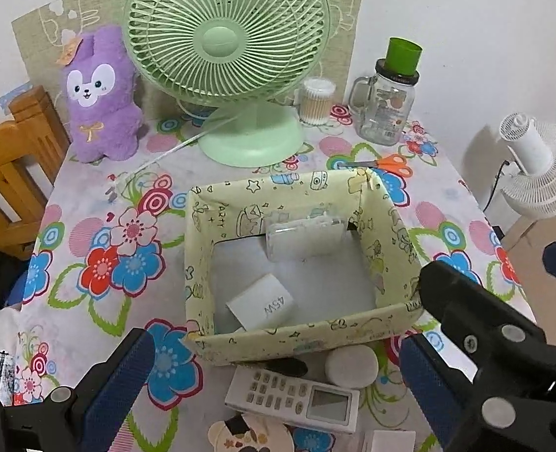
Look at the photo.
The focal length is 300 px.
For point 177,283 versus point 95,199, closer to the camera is point 177,283.
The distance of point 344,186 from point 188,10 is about 23.6 centimetres.
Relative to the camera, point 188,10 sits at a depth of 21.5 centimetres.
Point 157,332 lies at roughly 28.8 centimetres from the camera.
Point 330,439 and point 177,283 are 23.3 centimetres apart.
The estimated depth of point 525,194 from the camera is 57.3 centimetres.
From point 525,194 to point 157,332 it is 83.2 centimetres.
